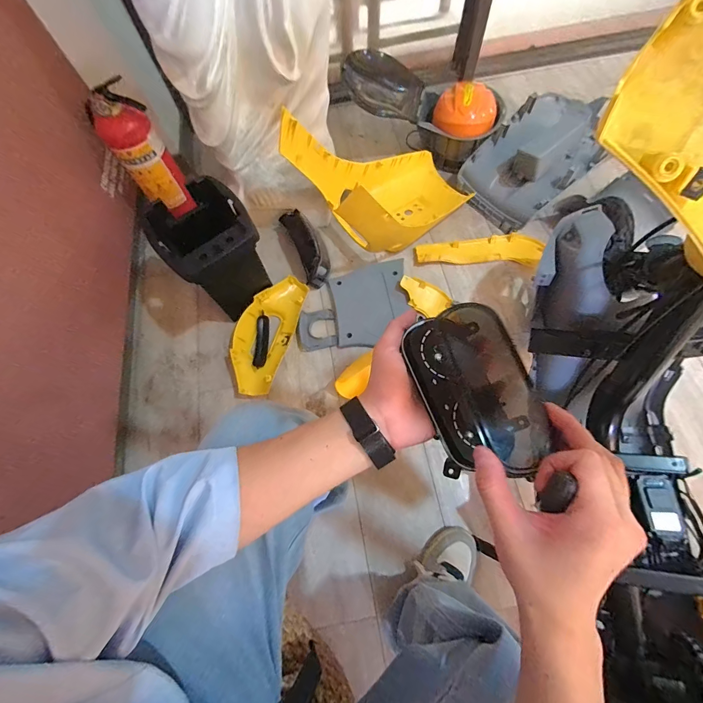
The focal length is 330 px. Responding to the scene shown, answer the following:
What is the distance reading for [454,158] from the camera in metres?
1.122

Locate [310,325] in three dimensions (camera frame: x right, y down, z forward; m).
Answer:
(-0.124, -0.077, 0.999)

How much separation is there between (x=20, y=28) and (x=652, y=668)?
5.764 feet

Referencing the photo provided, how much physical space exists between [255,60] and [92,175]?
54.9 cm

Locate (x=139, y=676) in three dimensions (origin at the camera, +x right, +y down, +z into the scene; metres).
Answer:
(-0.160, 0.246, 0.253)

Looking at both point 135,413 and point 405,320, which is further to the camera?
point 135,413

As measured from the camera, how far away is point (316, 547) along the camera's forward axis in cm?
79.9

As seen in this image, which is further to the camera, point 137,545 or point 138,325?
point 138,325

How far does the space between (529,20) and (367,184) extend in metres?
1.327

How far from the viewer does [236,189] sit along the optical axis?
112.4cm

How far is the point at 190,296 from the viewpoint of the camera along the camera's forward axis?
42.61 inches

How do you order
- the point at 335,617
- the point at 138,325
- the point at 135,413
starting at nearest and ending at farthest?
1. the point at 335,617
2. the point at 135,413
3. the point at 138,325

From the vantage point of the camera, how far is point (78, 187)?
0.911 meters

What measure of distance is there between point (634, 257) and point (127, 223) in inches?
51.46

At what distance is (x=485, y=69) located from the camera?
1427mm

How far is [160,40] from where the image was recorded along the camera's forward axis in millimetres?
673

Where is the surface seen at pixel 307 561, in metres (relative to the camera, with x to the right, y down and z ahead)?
(-0.104, 0.493, 0.786)

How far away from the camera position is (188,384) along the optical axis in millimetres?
972

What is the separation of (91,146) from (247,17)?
0.567 metres

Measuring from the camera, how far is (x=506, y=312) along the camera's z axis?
1.001 metres

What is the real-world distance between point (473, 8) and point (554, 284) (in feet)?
4.165

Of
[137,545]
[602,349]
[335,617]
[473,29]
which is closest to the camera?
[137,545]

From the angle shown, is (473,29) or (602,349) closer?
(602,349)
